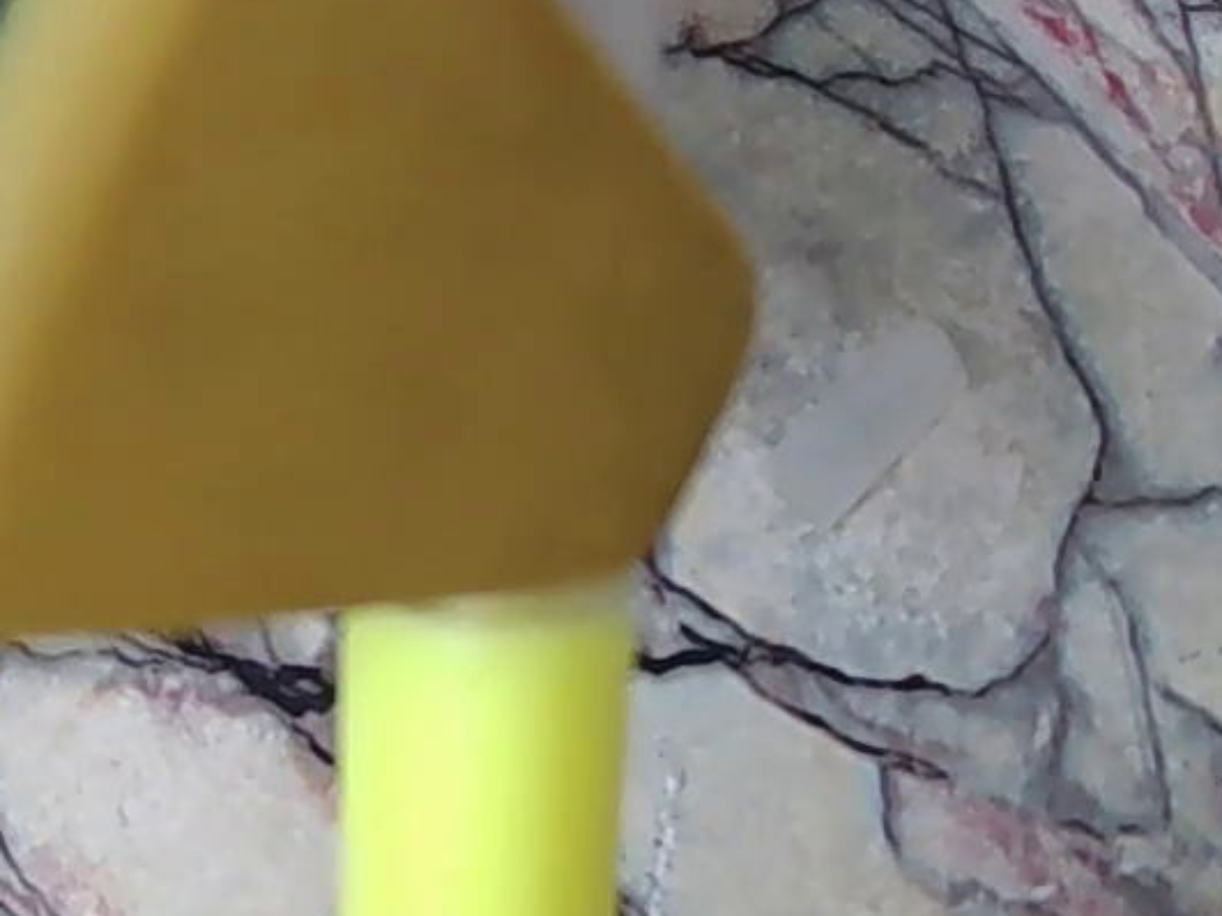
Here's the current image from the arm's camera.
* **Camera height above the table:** 229 millimeters.
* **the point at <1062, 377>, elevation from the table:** 0 millimeters.
